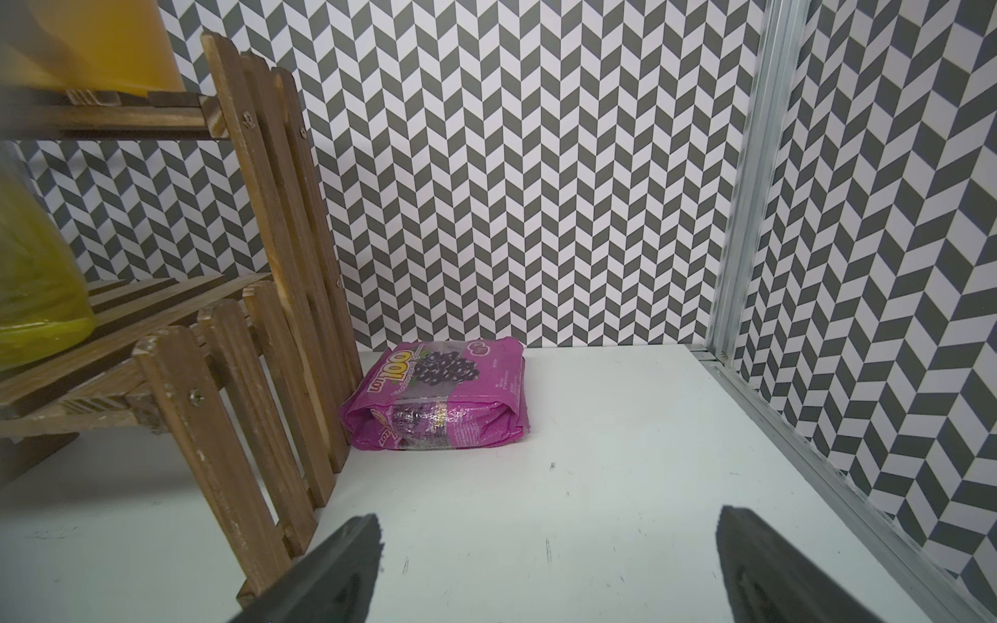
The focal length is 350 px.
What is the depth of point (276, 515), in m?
0.244
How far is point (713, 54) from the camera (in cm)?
41.9
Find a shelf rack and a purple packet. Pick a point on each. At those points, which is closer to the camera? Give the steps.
Shelf rack: at (259, 345), depth ≈ 22.1 cm
Purple packet: at (437, 399), depth ≈ 32.0 cm
Depths: 22.1 < 32.0
Closer to the camera: shelf rack
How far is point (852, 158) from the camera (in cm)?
33.3
